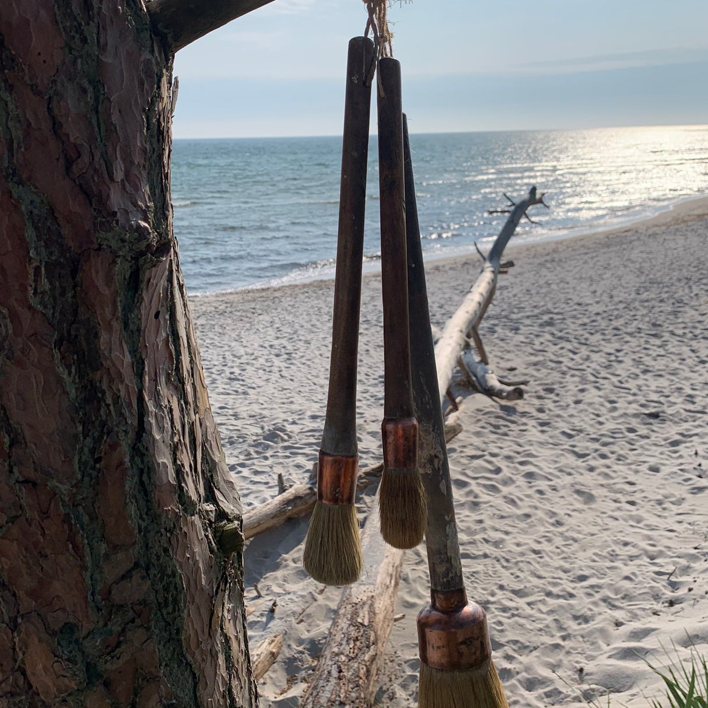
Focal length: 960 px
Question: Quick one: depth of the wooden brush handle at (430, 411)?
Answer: 598 mm

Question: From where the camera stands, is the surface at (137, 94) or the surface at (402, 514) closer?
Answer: the surface at (137, 94)

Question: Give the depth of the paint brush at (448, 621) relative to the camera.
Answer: 574 mm

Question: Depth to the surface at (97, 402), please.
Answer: 448 mm

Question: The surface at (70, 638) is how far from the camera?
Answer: 456 mm

